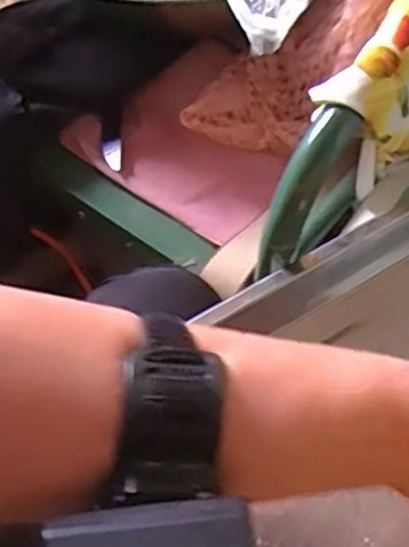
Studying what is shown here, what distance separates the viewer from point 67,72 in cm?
62.1

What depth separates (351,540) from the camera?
52.4 cm

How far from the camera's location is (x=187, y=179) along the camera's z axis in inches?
23.85

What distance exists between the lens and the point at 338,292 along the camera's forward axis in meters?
0.480

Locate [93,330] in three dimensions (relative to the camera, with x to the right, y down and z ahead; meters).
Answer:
(-0.042, 0.021, 0.269)

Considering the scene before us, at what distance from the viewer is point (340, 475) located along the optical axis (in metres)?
0.291

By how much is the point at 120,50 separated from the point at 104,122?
0.290 feet

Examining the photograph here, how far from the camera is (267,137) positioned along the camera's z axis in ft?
1.923

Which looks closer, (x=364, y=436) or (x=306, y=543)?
(x=364, y=436)

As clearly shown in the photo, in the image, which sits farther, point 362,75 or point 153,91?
point 153,91

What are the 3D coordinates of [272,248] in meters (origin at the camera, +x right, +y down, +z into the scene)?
(0.046, -0.017, 0.457)

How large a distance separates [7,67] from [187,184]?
0.614 ft

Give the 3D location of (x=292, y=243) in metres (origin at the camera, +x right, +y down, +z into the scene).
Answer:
(0.059, -0.021, 0.458)

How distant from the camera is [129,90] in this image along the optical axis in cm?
63.2

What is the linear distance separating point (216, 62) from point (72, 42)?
138mm

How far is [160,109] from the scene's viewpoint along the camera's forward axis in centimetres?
63.3

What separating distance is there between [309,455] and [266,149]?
35.7 cm

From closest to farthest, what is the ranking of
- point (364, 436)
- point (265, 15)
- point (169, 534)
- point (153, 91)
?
1. point (169, 534)
2. point (364, 436)
3. point (265, 15)
4. point (153, 91)

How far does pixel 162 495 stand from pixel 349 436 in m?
0.079

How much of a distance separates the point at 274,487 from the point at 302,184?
0.207m

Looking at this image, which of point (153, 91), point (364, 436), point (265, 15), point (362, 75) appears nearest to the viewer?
point (364, 436)

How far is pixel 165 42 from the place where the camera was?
56.9 cm

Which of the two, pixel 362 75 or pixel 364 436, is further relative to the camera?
pixel 362 75
